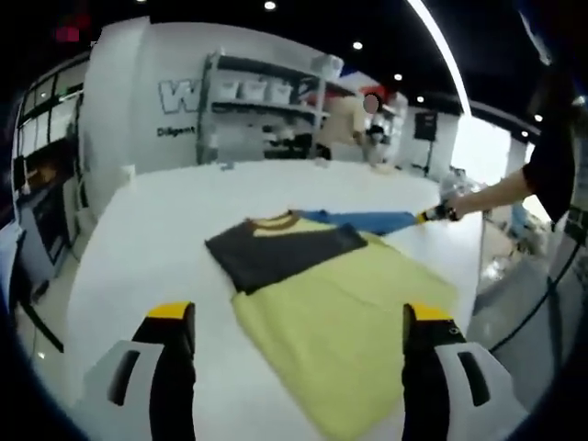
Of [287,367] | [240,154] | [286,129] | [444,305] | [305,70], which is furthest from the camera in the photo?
[286,129]

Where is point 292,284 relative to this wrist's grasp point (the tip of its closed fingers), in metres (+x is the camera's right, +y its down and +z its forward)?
(-0.006, 0.049, 0.170)

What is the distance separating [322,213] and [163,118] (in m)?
2.509

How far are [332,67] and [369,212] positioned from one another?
9.268ft

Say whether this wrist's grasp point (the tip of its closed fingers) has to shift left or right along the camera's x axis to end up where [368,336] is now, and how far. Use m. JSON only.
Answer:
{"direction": "right", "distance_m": 0.097}

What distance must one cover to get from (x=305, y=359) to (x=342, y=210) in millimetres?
472

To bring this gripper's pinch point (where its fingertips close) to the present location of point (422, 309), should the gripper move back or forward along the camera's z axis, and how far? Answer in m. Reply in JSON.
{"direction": "back", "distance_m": 0.042}

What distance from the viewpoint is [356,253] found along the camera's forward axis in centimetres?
39.3

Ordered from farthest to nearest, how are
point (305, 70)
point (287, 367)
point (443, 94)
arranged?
point (443, 94)
point (305, 70)
point (287, 367)

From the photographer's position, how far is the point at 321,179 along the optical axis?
0.914m

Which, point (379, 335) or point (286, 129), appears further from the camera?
point (286, 129)

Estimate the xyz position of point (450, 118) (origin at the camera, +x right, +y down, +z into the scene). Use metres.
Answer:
(4.201, -2.802, 3.588)

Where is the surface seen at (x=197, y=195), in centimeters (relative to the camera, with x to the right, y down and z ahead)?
(-32.8, -8.4, 57.9)

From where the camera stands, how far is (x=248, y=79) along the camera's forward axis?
86.20 inches

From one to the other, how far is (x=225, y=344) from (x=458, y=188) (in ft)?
2.192

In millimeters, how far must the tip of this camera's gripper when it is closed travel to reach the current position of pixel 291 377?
125

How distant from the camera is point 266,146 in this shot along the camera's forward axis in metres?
2.264

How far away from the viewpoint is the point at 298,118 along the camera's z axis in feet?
9.768

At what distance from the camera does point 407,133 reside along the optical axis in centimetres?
430.9

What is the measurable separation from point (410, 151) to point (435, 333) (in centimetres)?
552.6

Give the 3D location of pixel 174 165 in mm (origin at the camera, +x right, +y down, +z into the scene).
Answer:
(-1648, -731, 2154)

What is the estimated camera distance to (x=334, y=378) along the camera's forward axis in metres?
0.163

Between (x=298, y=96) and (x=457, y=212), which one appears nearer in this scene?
(x=457, y=212)

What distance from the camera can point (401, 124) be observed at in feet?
13.951

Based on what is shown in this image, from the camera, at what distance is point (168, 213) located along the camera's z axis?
44.6cm

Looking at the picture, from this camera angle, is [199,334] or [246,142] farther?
[246,142]

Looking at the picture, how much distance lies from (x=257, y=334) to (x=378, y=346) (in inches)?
6.13
